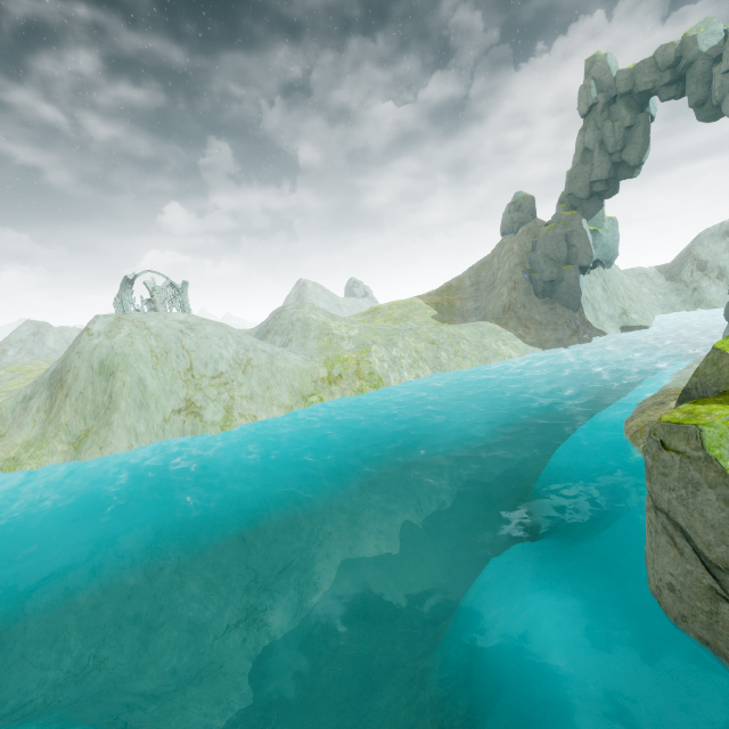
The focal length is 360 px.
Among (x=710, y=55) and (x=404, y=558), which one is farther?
(x=710, y=55)

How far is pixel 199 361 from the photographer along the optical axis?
2691cm

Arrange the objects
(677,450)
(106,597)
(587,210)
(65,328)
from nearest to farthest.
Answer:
(677,450) → (106,597) → (587,210) → (65,328)

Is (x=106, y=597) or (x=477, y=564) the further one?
(x=477, y=564)

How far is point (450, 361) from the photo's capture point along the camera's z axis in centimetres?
3456

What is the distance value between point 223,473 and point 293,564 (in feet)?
23.0

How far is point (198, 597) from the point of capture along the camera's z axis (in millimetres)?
17297

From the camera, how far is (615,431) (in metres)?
17.4

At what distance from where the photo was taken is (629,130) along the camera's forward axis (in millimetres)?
38969

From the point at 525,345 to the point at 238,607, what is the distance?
3425 centimetres

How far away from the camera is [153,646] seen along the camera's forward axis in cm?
1605

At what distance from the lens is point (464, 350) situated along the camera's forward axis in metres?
35.7

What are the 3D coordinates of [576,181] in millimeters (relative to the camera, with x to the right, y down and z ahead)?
(25188, -21677, 43219)

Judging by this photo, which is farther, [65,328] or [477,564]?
[65,328]

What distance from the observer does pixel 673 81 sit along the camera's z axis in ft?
115

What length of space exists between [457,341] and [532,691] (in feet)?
99.2

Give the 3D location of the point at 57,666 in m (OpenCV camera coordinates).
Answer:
(-12.77, 12.58, 15.16)

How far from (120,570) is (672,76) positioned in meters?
58.3

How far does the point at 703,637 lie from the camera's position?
22.7 feet

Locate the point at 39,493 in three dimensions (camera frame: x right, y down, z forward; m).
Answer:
(-18.62, 7.40, 20.88)

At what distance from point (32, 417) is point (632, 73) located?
61321 mm

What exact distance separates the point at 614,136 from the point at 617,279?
17.3m

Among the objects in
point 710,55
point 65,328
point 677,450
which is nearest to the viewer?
point 677,450
